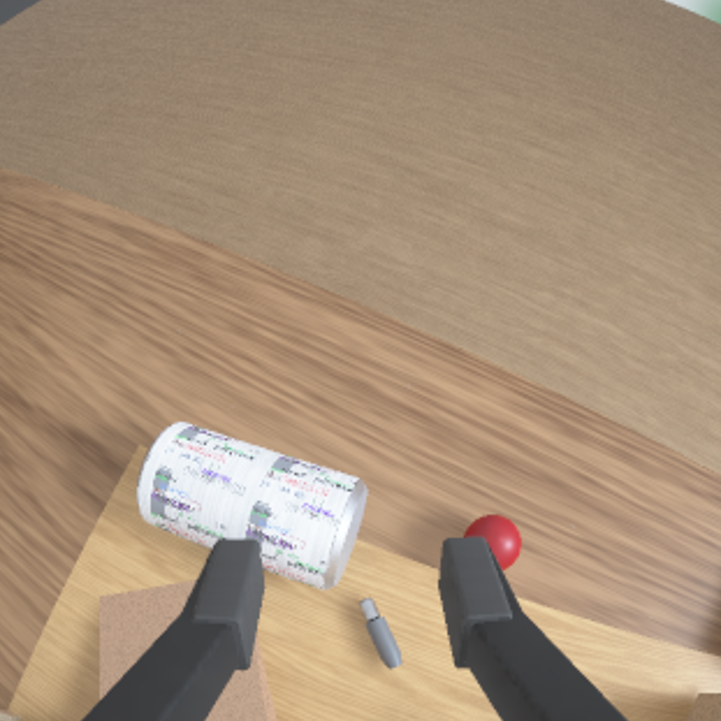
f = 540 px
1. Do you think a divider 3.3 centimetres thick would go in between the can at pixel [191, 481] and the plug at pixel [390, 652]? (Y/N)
N
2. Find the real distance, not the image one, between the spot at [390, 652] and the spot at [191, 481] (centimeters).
14.7
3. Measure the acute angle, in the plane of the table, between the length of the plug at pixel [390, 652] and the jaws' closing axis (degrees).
67
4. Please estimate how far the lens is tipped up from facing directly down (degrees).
31
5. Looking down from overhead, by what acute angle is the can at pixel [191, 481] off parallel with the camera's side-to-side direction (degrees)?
18
